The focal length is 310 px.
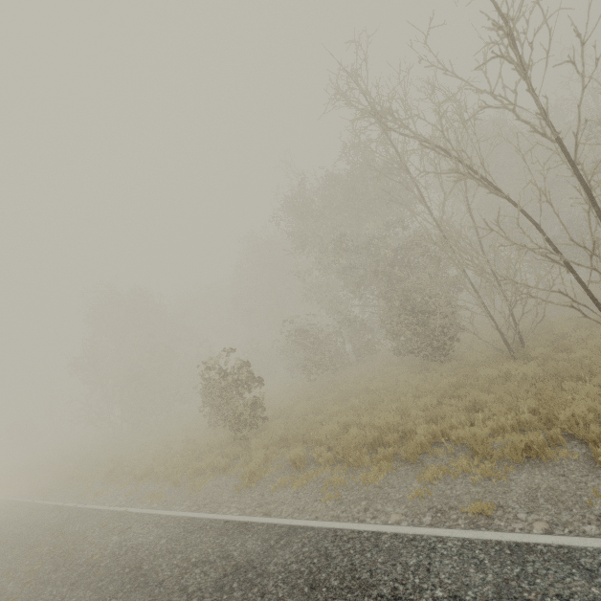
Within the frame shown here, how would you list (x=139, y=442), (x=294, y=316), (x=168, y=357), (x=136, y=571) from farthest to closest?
(x=168, y=357)
(x=294, y=316)
(x=139, y=442)
(x=136, y=571)

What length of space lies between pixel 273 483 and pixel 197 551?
101 inches

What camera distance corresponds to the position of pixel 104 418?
24.7 m

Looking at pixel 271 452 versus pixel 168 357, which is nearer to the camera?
pixel 271 452

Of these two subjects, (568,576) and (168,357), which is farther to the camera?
(168,357)

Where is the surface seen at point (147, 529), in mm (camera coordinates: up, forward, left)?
(-5357, 7201, 3571)

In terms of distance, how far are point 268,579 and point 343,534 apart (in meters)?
1.26

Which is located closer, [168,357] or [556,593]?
[556,593]

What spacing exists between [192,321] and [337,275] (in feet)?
103

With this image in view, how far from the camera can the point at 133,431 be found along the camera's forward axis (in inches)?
980

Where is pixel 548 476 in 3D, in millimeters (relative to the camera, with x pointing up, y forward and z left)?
(-2790, 4890, -3950)

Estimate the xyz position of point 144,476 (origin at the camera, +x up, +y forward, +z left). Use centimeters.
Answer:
(-690, 1209, 611)

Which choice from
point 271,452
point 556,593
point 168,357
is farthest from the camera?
point 168,357

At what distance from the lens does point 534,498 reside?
14.9 ft

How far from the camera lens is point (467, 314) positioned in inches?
1162

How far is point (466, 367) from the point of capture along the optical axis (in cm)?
1179

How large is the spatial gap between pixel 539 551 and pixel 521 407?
4633 millimetres

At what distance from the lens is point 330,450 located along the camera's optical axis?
8866 millimetres

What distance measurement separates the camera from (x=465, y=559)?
12.1 feet

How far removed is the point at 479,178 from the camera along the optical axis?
6.85 metres

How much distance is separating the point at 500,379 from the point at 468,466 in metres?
4.91

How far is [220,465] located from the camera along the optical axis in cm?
990

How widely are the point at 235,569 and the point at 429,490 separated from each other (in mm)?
3403
